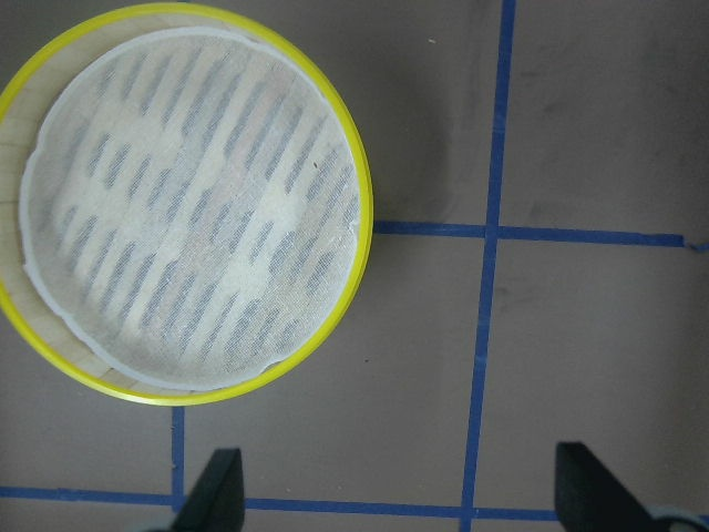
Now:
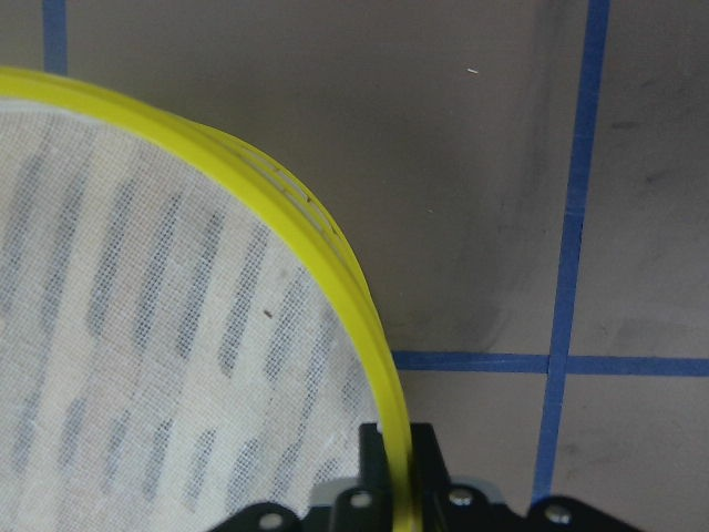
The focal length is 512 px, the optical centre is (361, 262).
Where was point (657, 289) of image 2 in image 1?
[556, 182]
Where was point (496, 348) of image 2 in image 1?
[451, 220]
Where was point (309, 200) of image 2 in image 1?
hidden
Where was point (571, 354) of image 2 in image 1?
[500, 225]
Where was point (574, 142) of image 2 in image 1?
[496, 85]
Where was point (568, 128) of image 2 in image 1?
[493, 76]
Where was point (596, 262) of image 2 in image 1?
[514, 163]
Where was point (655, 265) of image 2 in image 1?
[553, 165]
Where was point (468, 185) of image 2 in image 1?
[430, 113]
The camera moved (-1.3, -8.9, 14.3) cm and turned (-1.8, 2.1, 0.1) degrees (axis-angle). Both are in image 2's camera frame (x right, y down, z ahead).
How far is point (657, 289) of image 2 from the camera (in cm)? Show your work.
In image 1: (556, 182)
Lens distortion: small
Without the rotation = (556, 182) rotated by (1.8, -2.1, -0.1) degrees = (536, 166)
Shift in y = 166 - 289 = -123 px
Pixels from centre = 166 - 262 = -96 px
Depth = (focal length * move down - pixels from centre * move ahead) / shift = (512 * (-8.9) - (-96) * 14.3) / (-123) = (-4556.8 - (-1372.8)) / (-123) = -3184 / (-123) = 25.9 cm
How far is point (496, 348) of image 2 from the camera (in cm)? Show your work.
In image 1: (451, 220)
Lens distortion: small
Without the rotation = (451, 220) rotated by (1.8, -2.1, -0.1) degrees = (432, 204)
Shift in y = 204 - 348 = -144 px
Pixels from centre = 204 - 262 = -58 px
Depth = (focal length * move down - pixels from centre * move ahead) / shift = (512 * (-8.9) - (-58) * 14.3) / (-144) = (-4556.8 - (-829.4)) / (-144) = -3727.4 / (-144) = 25.9 cm
